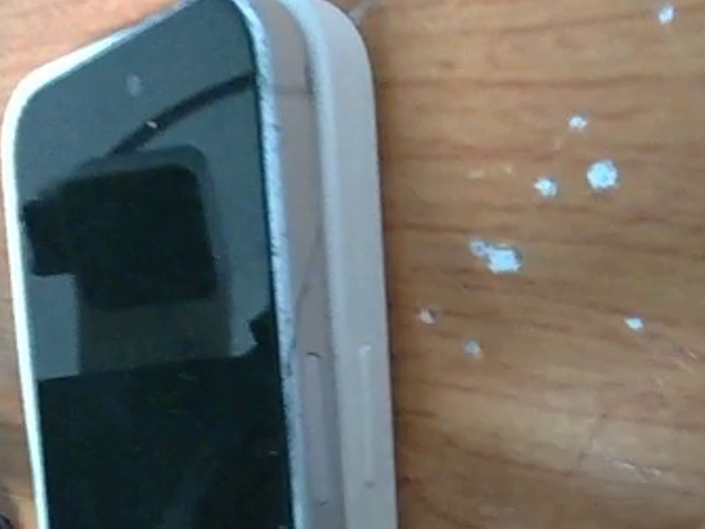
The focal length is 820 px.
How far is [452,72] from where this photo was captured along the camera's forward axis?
10.5 centimetres

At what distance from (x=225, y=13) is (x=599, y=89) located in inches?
1.77

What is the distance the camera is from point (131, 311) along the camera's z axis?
0.118 metres

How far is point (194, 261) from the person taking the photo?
10.8 cm

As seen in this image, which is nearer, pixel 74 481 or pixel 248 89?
pixel 248 89

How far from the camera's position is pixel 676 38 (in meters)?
0.089

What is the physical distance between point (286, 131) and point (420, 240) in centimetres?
2.3

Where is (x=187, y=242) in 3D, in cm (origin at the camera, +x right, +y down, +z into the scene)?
(-2.2, -0.3, 10.9)

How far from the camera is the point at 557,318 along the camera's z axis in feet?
0.320

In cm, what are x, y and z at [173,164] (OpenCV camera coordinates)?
(-2.4, -1.3, 11.0)

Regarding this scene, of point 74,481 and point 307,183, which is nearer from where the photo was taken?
point 307,183

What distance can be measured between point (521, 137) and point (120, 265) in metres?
0.059

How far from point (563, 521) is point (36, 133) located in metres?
0.098

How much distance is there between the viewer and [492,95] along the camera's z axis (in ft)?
0.335

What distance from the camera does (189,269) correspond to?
109 mm

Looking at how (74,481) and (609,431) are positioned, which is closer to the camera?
(609,431)

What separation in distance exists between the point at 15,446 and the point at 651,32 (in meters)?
0.147

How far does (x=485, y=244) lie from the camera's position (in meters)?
0.103

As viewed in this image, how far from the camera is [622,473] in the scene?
9.3 cm

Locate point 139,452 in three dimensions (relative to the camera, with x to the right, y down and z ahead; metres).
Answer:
(-0.032, 0.028, 0.118)

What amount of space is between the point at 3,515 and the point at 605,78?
154mm
